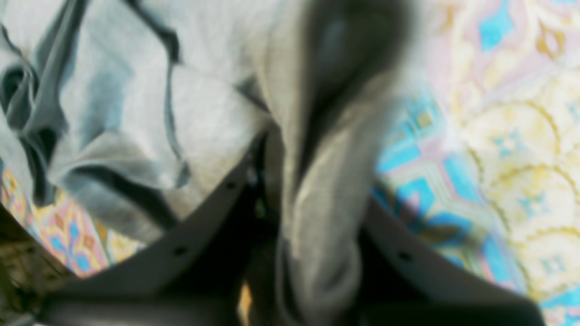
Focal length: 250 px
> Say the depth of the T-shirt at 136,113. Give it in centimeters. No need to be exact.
15cm
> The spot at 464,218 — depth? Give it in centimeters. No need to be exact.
11cm
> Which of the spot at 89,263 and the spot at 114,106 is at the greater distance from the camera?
the spot at 89,263
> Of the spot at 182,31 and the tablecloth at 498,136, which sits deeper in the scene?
the spot at 182,31
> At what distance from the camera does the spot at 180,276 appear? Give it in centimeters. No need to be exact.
5cm
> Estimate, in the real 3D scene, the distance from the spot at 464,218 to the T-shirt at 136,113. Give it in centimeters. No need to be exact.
19cm
